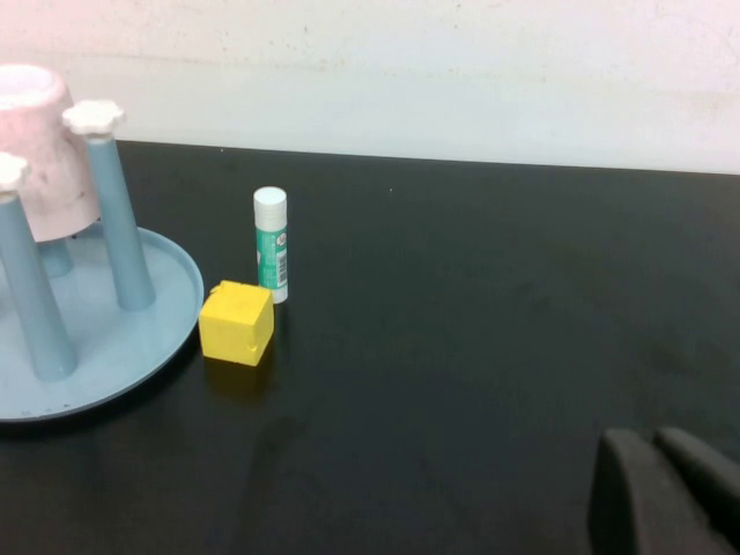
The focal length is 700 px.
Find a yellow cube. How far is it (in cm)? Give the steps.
Pixel: (237, 317)
Edge pixels: (229, 361), (243, 285)
Apparent size = sqrt((243 - 229)**2 + (361 - 285)**2) = 77 px
Physical size ~ 4.0 cm
Distance = focal length * physical size / apparent size = 700 * 4.0 / 77 = 36.4 cm
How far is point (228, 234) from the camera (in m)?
0.44
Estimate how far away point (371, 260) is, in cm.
43.2
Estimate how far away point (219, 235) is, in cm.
44.2
